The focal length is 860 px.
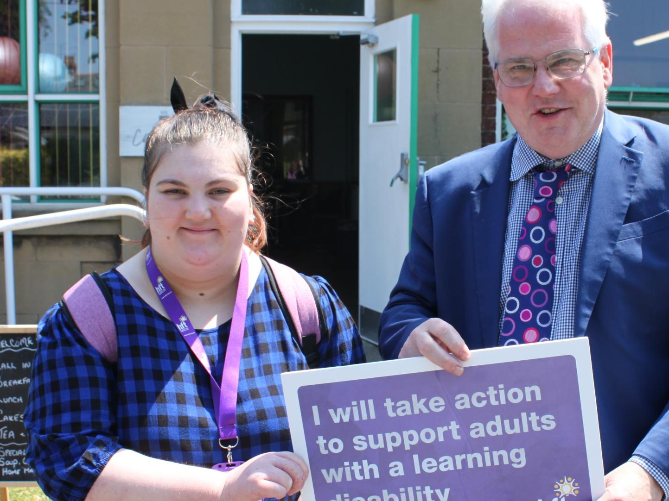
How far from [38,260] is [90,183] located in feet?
2.42

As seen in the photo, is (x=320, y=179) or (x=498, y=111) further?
(x=320, y=179)

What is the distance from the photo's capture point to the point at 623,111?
7103 millimetres

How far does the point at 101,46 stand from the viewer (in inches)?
271

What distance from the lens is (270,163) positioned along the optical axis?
527 inches

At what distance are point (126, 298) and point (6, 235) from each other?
5.19 m

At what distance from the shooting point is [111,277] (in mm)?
1718

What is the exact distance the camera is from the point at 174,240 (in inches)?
66.4

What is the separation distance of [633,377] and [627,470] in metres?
0.19

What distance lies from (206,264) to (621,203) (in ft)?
2.71

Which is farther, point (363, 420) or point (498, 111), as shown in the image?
point (498, 111)

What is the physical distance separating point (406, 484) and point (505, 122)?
224 inches

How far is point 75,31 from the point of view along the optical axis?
6.94 m

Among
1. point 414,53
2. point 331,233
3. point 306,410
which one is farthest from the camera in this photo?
point 331,233

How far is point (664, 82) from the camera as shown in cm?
704

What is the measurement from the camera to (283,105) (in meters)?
14.3

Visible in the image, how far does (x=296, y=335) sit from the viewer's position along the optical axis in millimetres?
1798

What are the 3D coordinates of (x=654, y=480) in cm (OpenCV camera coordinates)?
(59, 42, 153)

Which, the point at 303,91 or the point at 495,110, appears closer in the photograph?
the point at 495,110

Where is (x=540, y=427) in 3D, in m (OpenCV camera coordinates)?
(0.39, 0.33, 1.60)

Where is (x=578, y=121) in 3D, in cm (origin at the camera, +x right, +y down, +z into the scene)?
(49, -26, 172)

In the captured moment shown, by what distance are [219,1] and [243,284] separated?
213 inches

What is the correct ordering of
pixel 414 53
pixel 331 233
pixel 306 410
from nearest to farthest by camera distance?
pixel 306 410 < pixel 414 53 < pixel 331 233
